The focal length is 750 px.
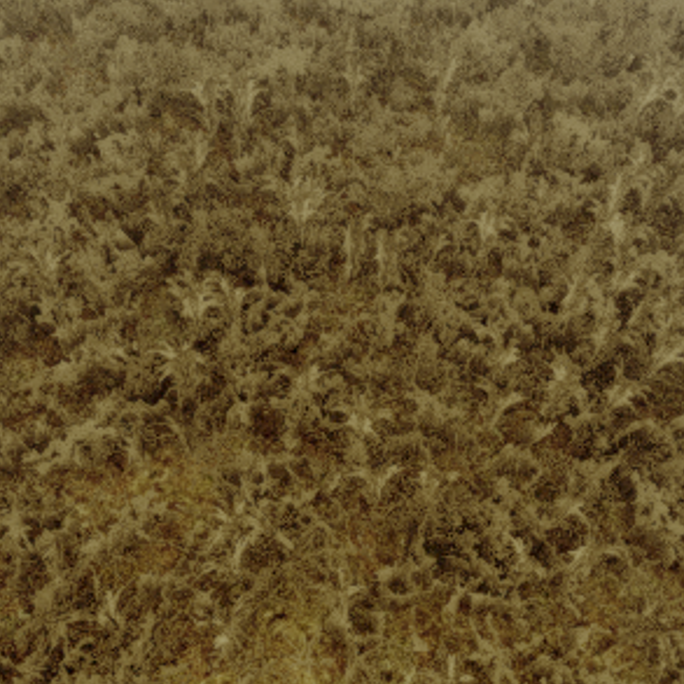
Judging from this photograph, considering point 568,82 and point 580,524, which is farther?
point 568,82

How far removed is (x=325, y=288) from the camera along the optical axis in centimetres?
662

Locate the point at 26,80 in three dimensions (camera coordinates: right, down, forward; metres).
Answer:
(-3.02, -2.61, 7.75)

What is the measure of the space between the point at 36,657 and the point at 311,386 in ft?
7.46

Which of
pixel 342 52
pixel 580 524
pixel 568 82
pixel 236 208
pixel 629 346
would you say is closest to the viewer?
pixel 580 524

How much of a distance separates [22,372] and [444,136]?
452 cm

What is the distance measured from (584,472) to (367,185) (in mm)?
3144

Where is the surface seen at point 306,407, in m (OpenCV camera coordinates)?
(-0.22, 0.48, 6.02)

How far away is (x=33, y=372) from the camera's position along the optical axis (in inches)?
246

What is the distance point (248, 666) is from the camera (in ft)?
16.7

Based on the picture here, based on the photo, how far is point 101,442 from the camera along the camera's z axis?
549 centimetres

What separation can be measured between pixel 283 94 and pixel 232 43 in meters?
0.81

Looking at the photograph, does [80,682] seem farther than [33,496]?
No

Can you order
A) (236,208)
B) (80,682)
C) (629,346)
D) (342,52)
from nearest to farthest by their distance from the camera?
1. (80,682)
2. (629,346)
3. (236,208)
4. (342,52)

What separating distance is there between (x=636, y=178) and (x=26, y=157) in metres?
5.42

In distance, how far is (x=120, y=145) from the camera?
718 centimetres

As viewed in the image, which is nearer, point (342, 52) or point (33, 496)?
point (33, 496)

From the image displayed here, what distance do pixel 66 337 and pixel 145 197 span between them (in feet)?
5.47

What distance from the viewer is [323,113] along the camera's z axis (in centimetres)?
753

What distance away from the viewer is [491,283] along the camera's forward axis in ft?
22.2

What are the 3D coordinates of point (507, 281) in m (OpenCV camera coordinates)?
(1.46, -0.54, 6.28)

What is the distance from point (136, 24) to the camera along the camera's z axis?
26.3 feet

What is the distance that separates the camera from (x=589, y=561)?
5206mm
